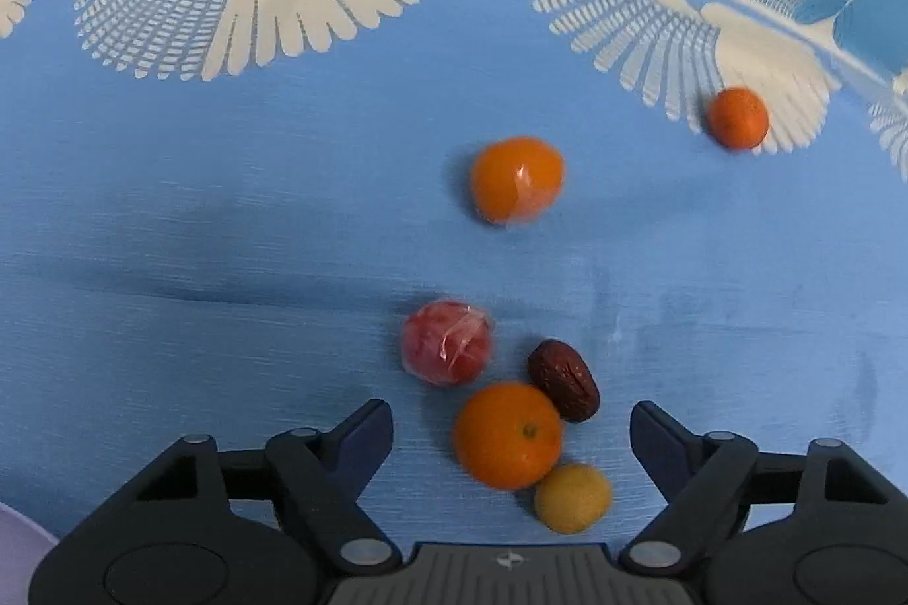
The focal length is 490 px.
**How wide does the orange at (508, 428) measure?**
3.6 cm

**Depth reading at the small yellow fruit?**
16.1 cm

